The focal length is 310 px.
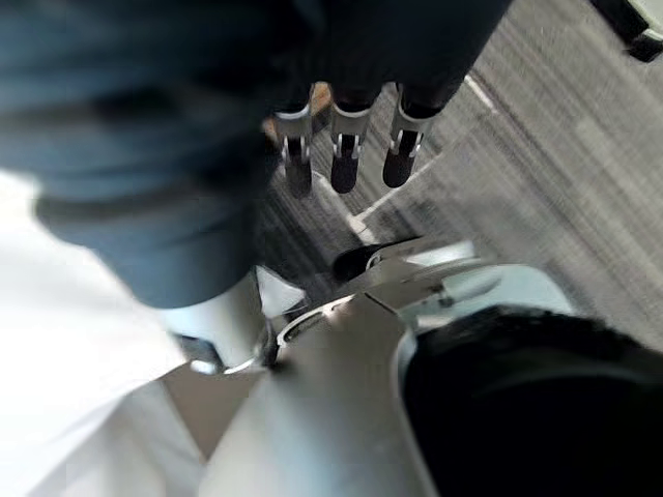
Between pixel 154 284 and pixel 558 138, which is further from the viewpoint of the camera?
pixel 558 138

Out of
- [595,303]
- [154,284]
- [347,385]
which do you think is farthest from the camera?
[595,303]

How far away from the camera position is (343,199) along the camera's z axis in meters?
0.580

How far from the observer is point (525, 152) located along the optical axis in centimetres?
53.4

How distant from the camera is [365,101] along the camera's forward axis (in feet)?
0.397

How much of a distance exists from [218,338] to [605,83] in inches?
29.53

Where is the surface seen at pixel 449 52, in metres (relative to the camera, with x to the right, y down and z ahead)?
(0.025, -0.042, 0.063)

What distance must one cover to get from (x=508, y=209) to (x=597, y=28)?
35.2 centimetres

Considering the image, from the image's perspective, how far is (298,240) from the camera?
59.1 cm

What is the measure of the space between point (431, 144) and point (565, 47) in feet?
0.911

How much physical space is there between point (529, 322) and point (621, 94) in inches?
27.00

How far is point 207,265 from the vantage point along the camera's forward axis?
0.066m

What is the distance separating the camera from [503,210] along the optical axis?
21.05 inches

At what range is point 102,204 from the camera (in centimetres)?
5.2

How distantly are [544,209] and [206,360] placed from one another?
0.610m

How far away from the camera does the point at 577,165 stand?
525mm

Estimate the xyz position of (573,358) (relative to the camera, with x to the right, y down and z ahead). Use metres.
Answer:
(0.066, 0.026, 0.083)

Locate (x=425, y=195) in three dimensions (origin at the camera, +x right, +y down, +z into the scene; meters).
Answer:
(0.181, -0.116, 0.554)

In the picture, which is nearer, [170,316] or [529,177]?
[170,316]

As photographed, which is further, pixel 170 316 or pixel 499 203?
pixel 499 203

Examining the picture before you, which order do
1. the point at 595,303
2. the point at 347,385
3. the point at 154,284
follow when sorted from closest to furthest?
the point at 154,284
the point at 347,385
the point at 595,303

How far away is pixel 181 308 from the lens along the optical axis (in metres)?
0.073

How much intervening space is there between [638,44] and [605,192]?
261 millimetres
